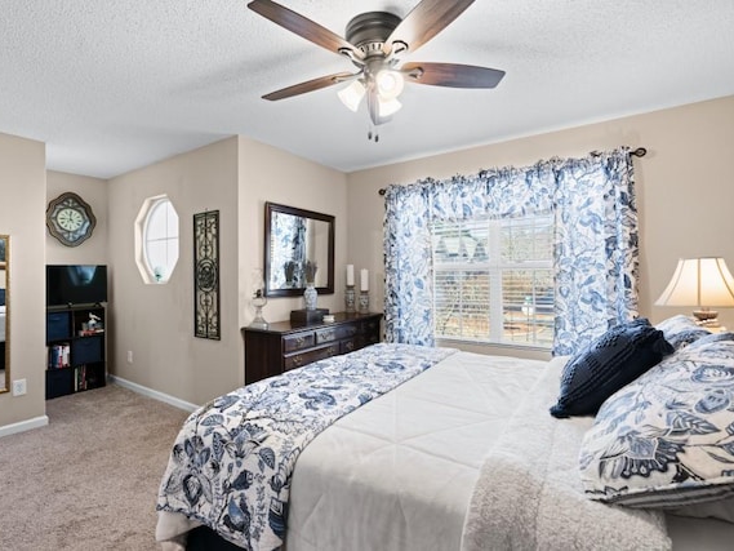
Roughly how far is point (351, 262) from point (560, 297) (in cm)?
220

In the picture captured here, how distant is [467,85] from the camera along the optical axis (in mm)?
1979

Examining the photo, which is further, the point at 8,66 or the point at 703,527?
the point at 8,66

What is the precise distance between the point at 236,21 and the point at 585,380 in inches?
86.1

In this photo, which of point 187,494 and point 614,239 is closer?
point 187,494

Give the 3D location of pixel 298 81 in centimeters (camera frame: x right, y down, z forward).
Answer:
(-44, -124, 244)

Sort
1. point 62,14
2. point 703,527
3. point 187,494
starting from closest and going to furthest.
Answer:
point 703,527, point 187,494, point 62,14

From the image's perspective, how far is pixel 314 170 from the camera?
4.10 metres

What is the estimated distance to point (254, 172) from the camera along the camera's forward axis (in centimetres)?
342

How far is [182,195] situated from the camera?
3.76 metres

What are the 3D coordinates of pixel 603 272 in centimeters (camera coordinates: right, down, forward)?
(183, -2, 306)

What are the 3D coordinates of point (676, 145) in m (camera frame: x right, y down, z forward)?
(2.26, -0.95, 2.90)

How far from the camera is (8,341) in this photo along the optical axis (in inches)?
123

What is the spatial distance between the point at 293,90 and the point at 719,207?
118 inches

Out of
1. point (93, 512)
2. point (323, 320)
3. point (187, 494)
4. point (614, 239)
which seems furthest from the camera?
point (323, 320)

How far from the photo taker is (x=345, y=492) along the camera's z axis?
3.73 feet

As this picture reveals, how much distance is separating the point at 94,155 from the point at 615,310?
16.1ft

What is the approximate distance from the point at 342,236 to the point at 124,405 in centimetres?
284

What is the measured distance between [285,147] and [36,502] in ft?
10.3

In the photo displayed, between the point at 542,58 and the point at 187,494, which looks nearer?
the point at 187,494

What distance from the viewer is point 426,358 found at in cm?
245

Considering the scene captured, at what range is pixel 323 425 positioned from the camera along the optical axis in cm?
138

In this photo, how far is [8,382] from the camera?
3116 mm
